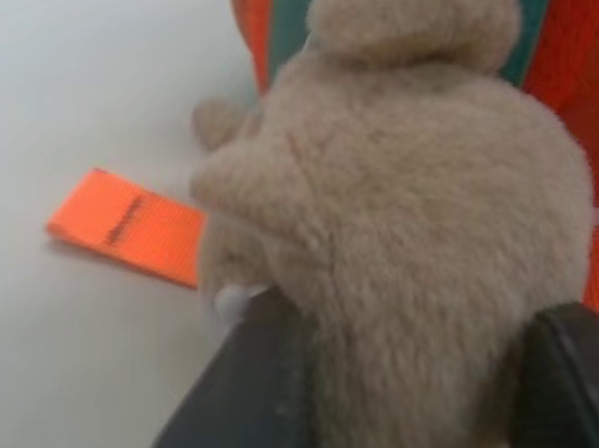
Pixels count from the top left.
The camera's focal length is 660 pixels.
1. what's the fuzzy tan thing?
it looks like a soft plush toy.
2. Distance from the spot at (x=130, y=243) to the tan plush toy located at (x=400, y=203), in metres?
0.093
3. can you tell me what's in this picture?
a close-up of a tan plush toy between dark gripper fingers, with an orange fabric tab beside it, a pale surface on the left and something red and green behind it.
4. How far is the spot at (x=306, y=156) from where the picture was taken, in metres?
0.084
5. Under 0.05 m from the camera, the spot at (x=352, y=35)? (yes/no)
No.
6. The tan plush toy located at (x=400, y=203) — depth, in metres?
0.079
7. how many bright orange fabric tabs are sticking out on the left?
just one
